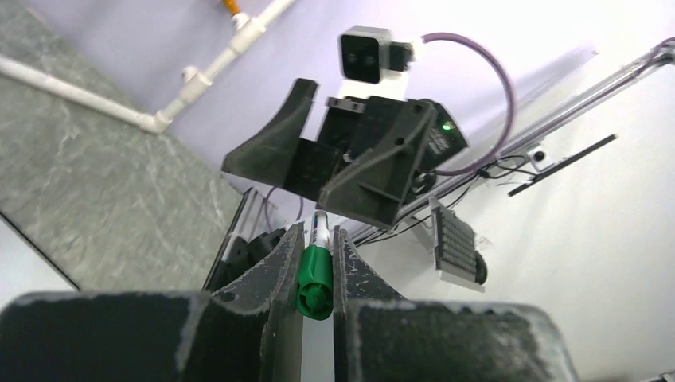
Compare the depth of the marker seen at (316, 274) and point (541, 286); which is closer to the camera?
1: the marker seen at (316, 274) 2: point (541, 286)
1
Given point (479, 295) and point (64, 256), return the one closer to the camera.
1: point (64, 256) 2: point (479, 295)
1
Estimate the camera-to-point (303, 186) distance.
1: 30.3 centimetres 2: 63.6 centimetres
1
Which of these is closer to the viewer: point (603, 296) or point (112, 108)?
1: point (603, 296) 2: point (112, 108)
2
